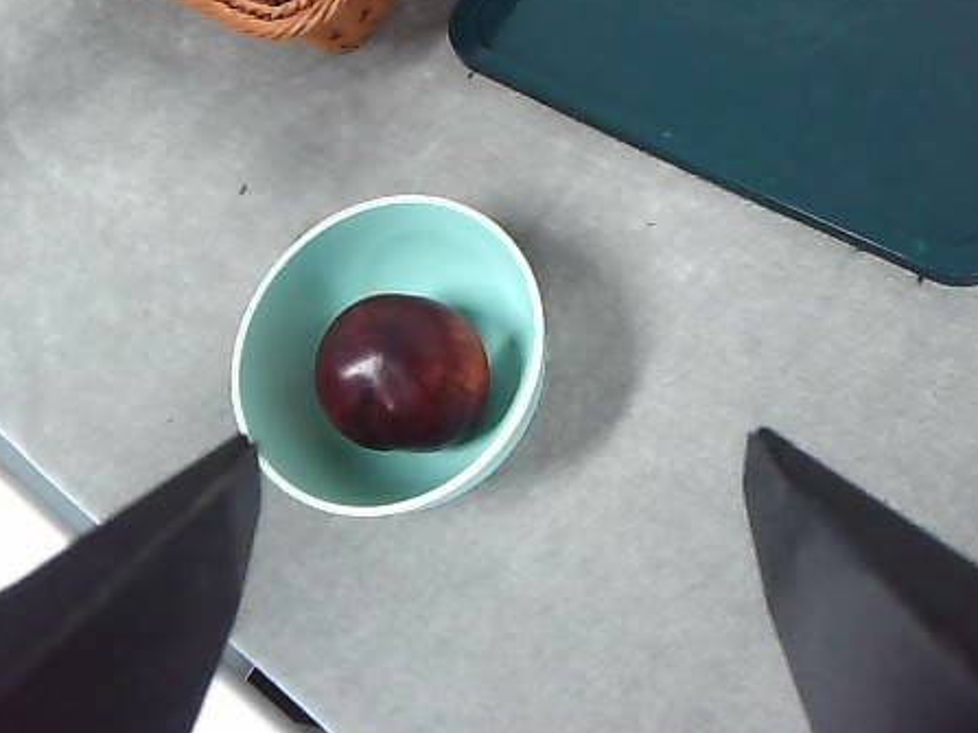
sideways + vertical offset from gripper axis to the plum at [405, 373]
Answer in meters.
0.033 m left, 0.101 m down
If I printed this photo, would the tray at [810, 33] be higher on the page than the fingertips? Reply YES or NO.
YES
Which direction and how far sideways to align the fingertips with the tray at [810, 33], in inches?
5.2 in right
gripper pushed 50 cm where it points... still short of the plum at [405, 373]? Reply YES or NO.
NO
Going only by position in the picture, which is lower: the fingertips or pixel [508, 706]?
pixel [508, 706]
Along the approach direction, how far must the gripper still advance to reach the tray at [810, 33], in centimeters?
approximately 31.4 cm
